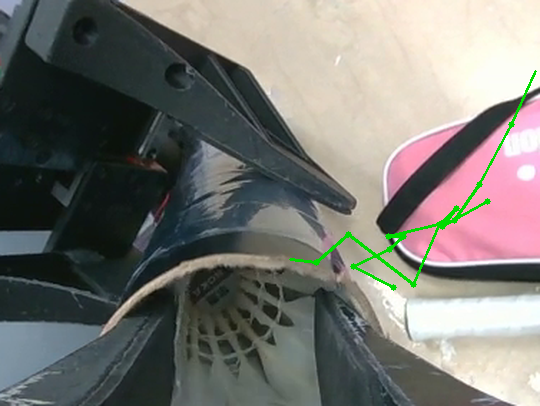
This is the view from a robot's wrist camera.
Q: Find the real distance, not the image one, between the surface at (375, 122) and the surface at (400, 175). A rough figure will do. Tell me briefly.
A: It's about 7cm.
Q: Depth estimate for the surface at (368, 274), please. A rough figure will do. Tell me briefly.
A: Its depth is about 43cm.
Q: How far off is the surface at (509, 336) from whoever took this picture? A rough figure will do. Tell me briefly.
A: Somewhere near 37cm.
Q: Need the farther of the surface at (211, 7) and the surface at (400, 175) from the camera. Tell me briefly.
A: That would be the surface at (211, 7).
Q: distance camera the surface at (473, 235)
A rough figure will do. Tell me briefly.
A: It's roughly 38cm from the lens.
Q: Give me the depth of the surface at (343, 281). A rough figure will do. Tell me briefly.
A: Approximately 12cm.
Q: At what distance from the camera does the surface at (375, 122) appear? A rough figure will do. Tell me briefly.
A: 46cm from the camera.
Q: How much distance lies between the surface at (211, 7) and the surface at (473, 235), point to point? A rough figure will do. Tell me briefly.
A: Roughly 36cm.
